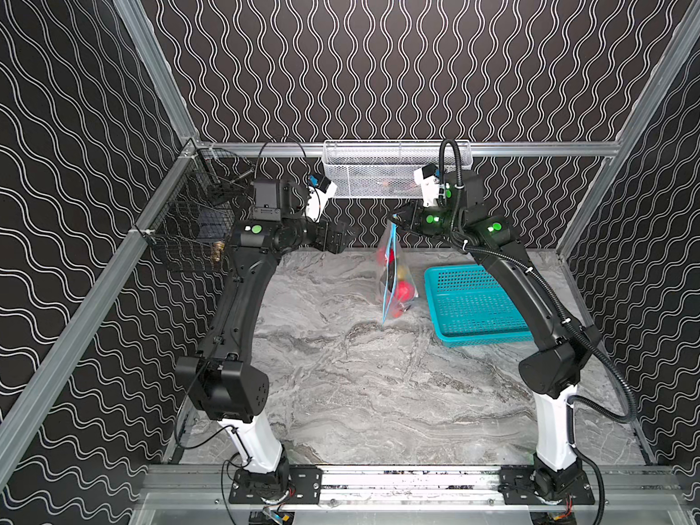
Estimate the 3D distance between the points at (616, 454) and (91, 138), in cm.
129.9
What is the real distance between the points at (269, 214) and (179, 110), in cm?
52.2
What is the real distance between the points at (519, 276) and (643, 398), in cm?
63.6
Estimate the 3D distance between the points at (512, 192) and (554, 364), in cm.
73.9
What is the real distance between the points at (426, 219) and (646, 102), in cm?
67.8
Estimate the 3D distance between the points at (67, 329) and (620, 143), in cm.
132.1
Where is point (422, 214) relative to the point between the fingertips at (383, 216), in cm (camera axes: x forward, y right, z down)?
-8.6, 7.8, 1.5
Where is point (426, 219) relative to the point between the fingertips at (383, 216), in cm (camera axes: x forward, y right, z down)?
-9.2, 8.5, 2.6
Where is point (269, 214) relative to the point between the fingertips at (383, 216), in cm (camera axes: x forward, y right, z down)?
-16.6, -20.0, 3.2
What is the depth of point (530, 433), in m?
0.837
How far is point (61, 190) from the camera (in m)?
0.558
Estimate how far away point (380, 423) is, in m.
0.854
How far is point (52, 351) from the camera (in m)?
0.538
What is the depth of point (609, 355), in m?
1.017
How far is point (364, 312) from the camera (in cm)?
106.7
